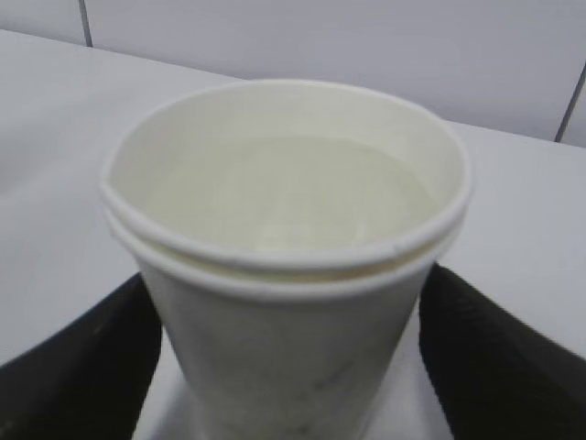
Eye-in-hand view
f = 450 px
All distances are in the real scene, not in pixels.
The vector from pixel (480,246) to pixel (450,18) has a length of 17 centimeters.
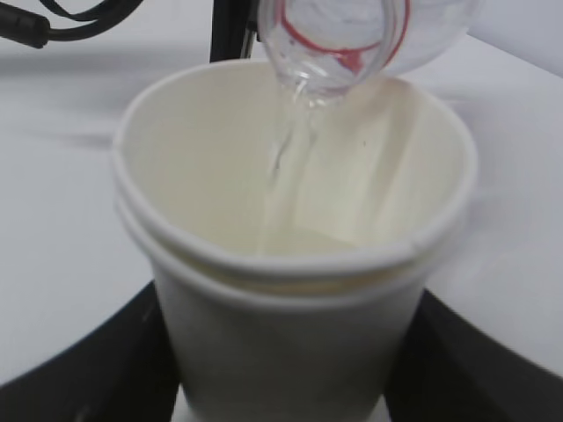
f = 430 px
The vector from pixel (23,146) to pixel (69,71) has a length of 13 centimeters.
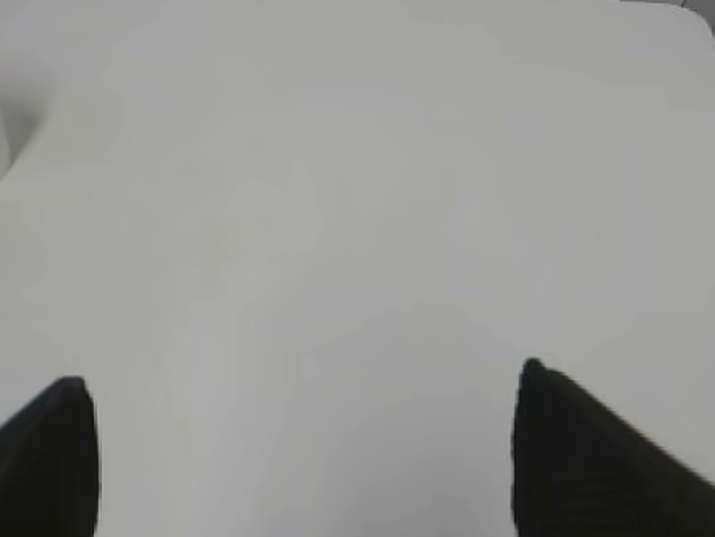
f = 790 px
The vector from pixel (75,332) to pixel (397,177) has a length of 23 centimeters.
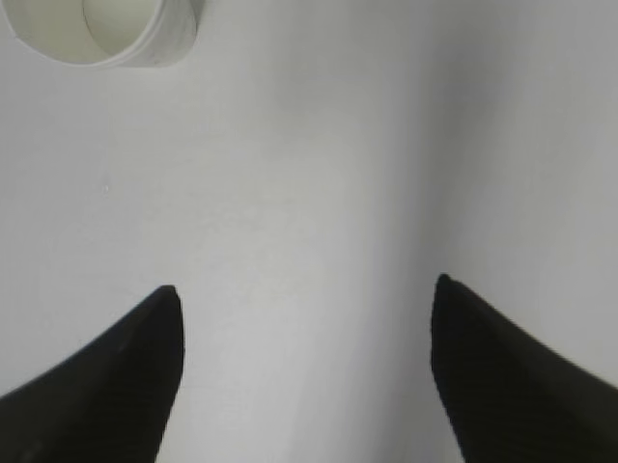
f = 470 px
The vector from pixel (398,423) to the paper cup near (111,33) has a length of 31 centimeters.
